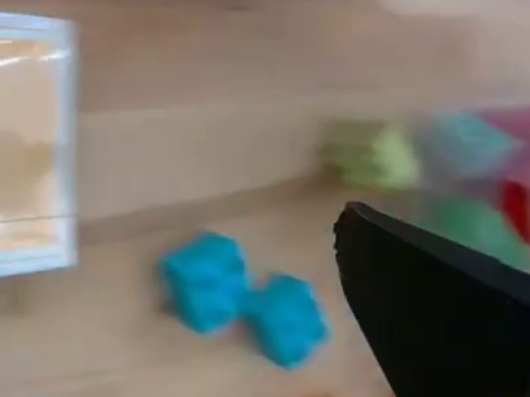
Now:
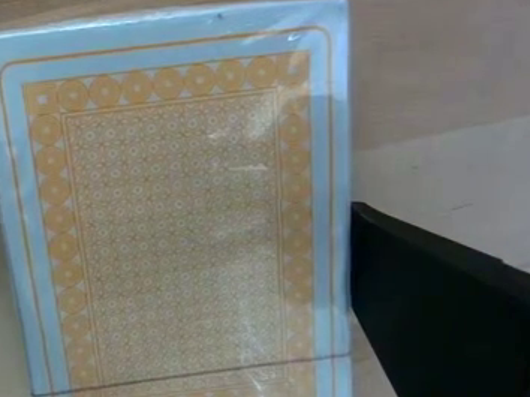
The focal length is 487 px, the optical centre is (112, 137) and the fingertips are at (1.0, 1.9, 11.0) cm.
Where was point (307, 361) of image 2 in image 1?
[49, 218]
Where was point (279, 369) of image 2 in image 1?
[31, 222]
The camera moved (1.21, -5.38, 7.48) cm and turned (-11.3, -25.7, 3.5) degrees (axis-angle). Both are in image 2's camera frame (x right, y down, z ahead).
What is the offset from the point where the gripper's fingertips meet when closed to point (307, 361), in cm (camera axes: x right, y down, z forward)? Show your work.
Match in image 1: (49, 218)
Lens distortion: small
Without the rotation = (49, 218) rotated by (11.3, 25.7, -3.5) degrees = (276, 118)
Parallax in y = 118 - 361 = -243 px
Pixels from centre = 118 - 137 = -19 px
Depth = (focal length * move down - pixels from centre * move ahead) / parallax = (487 * (-5.38) - (-19) * 7.48) / (-243) = (-2620.06 - (-142.12)) / (-243) = -2477.94 / (-243) = 10.2 cm
Right of the camera = (x - centre x) * depth / focal length = (307 - 112) * 10.2 / 487 = 4.1 cm
Down from the camera = (y - centre y) * depth / focal length = (361 - 137) * 10.2 / 487 = 4.7 cm
Offset = (right, down, depth) - fingertips = (4.1, 4.7, 10.2) - (1.0, 1.9, 11.0) = (3.1, 2.8, -0.8) cm
Would closing now pinch that exact spot? no
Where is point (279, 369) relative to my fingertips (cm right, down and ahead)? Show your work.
Match in image 1: (31, 222)
Lens distortion: small
Without the rotation = (31, 222) rotated by (11.3, 25.7, -3.5) degrees = (257, 123)
Parallax in y = 123 - 369 = -246 px
Pixels from centre = 123 - 137 = -14 px
Depth = (focal length * move down - pixels from centre * move ahead) / parallax = (487 * (-5.38) - (-14) * 7.48) / (-246) = (-2620.06 - (-104.72)) / (-246) = -2515.34 / (-246) = 10.2 cm
Right of the camera = (x - centre x) * depth / focal length = (279 - 112) * 10.2 / 487 = 3.5 cm
Down from the camera = (y - centre y) * depth / focal length = (369 - 137) * 10.2 / 487 = 4.9 cm
Offset = (right, down, depth) - fingertips = (3.5, 4.9, 10.2) - (1.0, 1.9, 11.0) = (2.5, 3.0, -0.8) cm
Would closing now pinch that exact spot? no
